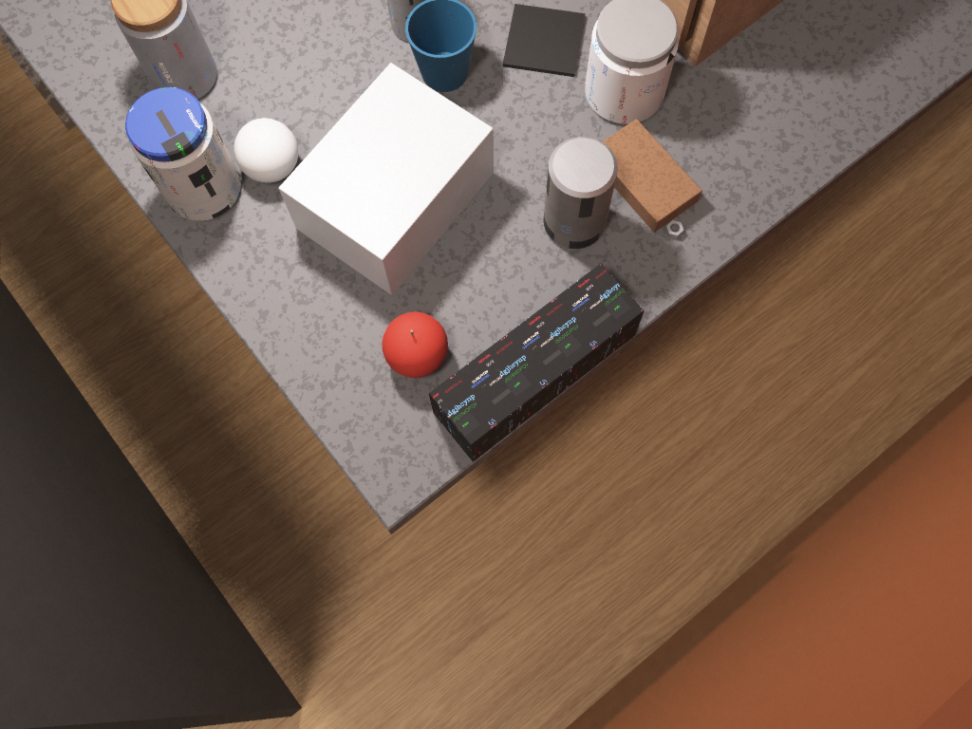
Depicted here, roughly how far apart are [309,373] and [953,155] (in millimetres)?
1361

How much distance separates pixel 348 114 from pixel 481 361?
289 mm

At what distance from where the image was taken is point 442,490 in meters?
0.986

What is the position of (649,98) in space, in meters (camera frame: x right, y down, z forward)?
(0.173, -0.281, 1.053)

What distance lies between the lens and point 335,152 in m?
0.989

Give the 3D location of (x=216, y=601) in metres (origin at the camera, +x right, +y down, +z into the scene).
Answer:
(-0.406, 0.357, 1.506)

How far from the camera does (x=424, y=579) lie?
1590 millimetres

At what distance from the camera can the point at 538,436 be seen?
1661 millimetres

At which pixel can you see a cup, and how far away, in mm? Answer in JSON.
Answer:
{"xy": [441, 37], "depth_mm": 1106}

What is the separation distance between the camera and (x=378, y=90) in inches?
39.80

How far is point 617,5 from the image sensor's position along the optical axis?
101.0 cm

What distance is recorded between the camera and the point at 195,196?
1.012 metres

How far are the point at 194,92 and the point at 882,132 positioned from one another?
0.755 metres

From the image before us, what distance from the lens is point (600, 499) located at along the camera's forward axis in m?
1.626

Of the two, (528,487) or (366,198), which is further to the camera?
(528,487)

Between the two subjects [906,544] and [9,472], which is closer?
[906,544]

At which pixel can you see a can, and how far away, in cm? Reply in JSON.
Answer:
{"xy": [579, 192], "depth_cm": 93.8}

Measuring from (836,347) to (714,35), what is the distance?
2.565 feet

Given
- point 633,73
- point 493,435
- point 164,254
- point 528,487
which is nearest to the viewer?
point 493,435
